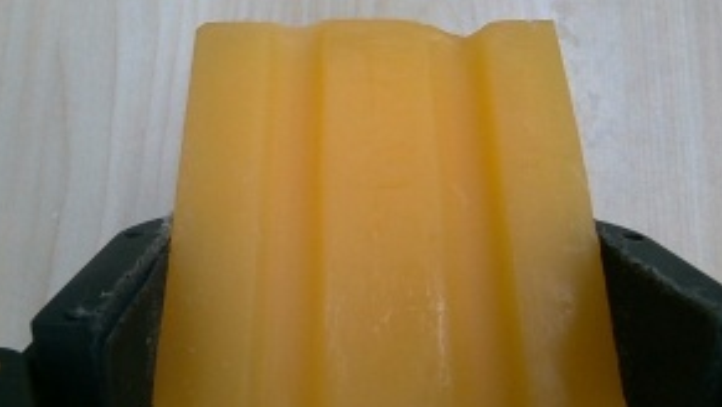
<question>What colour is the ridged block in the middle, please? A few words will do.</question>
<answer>Yellow-orange</answer>
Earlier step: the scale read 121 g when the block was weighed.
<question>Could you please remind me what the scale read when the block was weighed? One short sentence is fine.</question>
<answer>The scale read 121 g.</answer>
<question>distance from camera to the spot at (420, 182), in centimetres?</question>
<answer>about 8.6cm</answer>
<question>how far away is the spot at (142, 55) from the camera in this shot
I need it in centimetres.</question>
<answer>about 19.7cm</answer>
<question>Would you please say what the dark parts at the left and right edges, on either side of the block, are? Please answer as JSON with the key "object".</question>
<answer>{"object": "gripper fingers"}</answer>
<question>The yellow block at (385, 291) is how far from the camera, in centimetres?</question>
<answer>about 8.1cm</answer>
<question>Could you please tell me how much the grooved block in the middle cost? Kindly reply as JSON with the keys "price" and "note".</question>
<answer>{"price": null, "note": "The price can't be told from the photo."}</answer>
